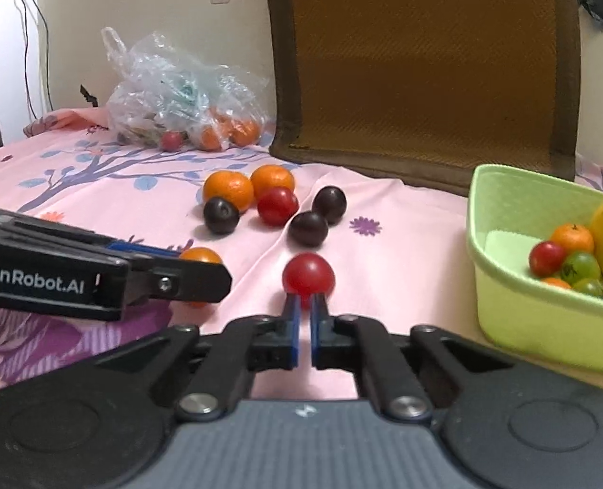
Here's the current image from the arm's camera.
<question>the depth at the point at 272,98? Give it in cm.</question>
<answer>The camera is separated from the point at 272,98 by 44.6 cm.</answer>
<question>Tell me the distance from the viewpoint to the point at 184,76. Give it in cm.</question>
<answer>The depth of the point at 184,76 is 43.6 cm.</answer>
<question>What is the distance between the camera and the point at 238,47? Give it in cm.</question>
<answer>The point at 238,47 lies at roughly 42.9 cm from the camera.</answer>
<question>What is the true 3D distance from the point at 497,84 to the point at 485,321? Give it in cm.</question>
<answer>As the crow flies, the point at 497,84 to the point at 485,321 is 29.0 cm.</answer>
